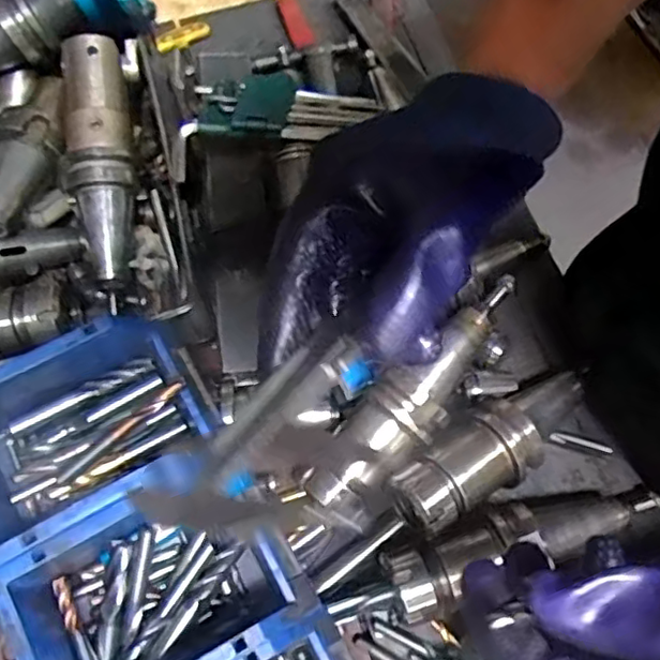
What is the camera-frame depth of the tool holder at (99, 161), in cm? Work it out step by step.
Opposite edges: (89, 33), (110, 288)
Real span across the view ≈ 19.1 cm
Span in pixels = √((110 − 89)² + (288 − 33)²) = 256 px
Focal length ≈ 660 px
Distance from the camera = focal length × real span ÷ span in pixels = 660 × 19.1 ÷ 256 = 49.2 cm
